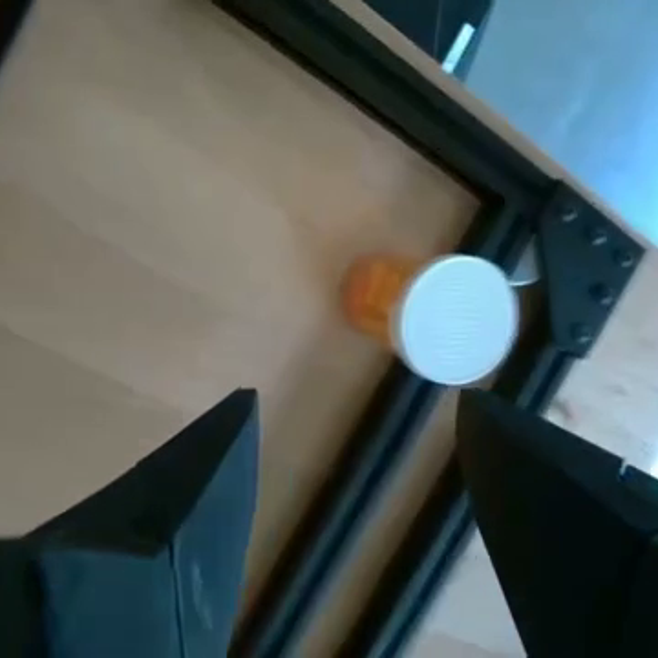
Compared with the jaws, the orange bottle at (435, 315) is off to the right.
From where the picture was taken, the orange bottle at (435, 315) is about eight inches away.
